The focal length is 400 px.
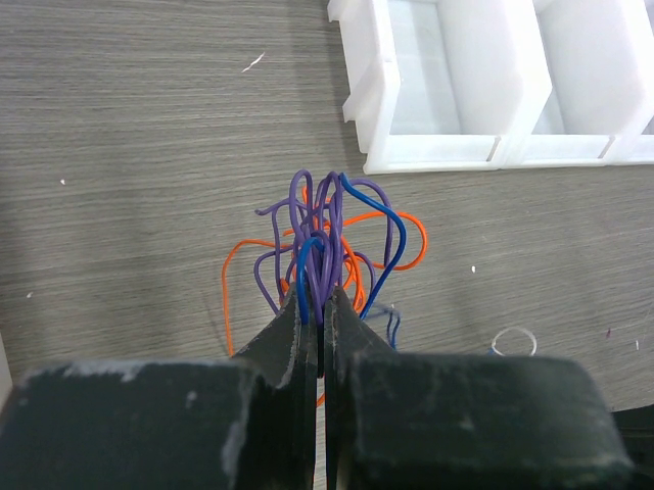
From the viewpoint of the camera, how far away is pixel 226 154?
286 mm

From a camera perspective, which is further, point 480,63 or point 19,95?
point 480,63

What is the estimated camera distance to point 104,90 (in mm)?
270

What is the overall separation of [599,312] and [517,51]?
241 mm

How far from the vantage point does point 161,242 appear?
0.263 meters

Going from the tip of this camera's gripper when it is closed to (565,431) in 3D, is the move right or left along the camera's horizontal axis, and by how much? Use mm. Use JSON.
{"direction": "right", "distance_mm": 22}

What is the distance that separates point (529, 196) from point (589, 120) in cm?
8.8

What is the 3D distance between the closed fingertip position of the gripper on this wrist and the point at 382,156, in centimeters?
15.8

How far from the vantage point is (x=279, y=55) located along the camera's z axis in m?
0.313

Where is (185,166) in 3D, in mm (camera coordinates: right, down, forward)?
(-99, -56, 277)

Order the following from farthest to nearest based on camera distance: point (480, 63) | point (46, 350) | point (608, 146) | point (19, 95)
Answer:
point (608, 146)
point (480, 63)
point (19, 95)
point (46, 350)

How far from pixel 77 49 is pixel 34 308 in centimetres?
17.4

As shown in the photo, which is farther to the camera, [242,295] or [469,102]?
[469,102]

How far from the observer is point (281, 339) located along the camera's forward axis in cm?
9.3

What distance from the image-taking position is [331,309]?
116 mm

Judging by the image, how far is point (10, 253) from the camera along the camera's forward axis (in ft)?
0.777

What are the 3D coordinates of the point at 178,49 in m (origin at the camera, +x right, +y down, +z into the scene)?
(-0.109, -0.144, 0.290)

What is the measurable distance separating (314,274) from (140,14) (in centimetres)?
26.9

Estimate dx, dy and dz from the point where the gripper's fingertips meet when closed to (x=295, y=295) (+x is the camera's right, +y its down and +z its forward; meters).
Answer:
(-0.007, -0.003, -0.020)

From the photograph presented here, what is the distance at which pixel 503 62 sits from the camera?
0.295m

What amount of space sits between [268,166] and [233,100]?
0.056 m

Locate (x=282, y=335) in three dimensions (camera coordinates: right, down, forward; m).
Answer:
(-0.011, 0.021, 0.095)

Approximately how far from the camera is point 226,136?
11.37 inches

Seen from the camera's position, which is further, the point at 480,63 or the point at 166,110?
the point at 480,63

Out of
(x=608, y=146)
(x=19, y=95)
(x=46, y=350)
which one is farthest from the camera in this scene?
(x=608, y=146)

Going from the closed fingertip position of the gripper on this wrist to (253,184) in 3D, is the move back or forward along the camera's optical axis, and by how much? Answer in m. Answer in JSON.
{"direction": "forward", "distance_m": 0.139}

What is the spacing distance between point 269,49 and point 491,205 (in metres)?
0.225
